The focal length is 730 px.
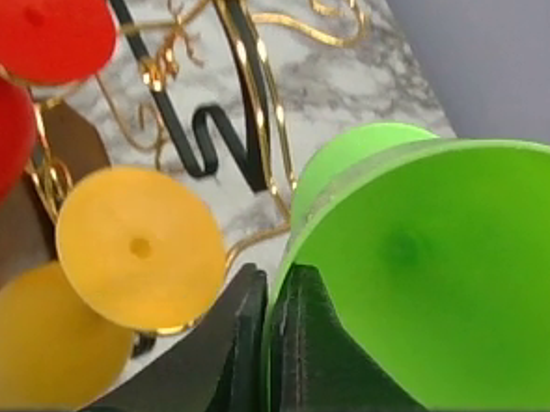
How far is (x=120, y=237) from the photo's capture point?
1.012ft

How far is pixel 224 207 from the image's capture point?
700 mm

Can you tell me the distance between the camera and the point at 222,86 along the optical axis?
0.76m

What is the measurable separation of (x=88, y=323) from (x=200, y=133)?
5.07 inches

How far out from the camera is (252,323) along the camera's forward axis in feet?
0.36

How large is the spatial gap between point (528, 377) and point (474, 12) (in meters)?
0.85

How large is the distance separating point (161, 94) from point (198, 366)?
0.37 m

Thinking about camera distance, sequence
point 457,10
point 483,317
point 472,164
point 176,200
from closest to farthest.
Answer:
point 472,164 < point 483,317 < point 176,200 < point 457,10

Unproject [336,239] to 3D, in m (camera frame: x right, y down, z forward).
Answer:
(0.016, 0.009, 0.193)

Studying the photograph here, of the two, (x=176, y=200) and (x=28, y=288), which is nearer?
(x=176, y=200)

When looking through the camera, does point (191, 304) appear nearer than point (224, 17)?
Yes

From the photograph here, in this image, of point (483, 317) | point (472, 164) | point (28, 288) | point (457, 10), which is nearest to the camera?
point (472, 164)

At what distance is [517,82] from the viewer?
92.6 centimetres

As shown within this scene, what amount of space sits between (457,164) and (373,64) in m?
0.78

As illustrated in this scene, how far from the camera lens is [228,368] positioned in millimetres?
92

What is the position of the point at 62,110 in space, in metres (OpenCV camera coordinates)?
(-0.180, -0.081, 0.628)

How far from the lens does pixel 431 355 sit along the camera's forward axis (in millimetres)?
194

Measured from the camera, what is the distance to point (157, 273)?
30.9cm

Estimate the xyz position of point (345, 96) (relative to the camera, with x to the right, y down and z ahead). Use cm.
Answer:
(8.5, -13.2, 86.9)

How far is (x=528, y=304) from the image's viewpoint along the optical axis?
0.588 ft

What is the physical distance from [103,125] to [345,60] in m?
0.35

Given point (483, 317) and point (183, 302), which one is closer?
point (483, 317)

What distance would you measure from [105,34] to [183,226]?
3.99 inches
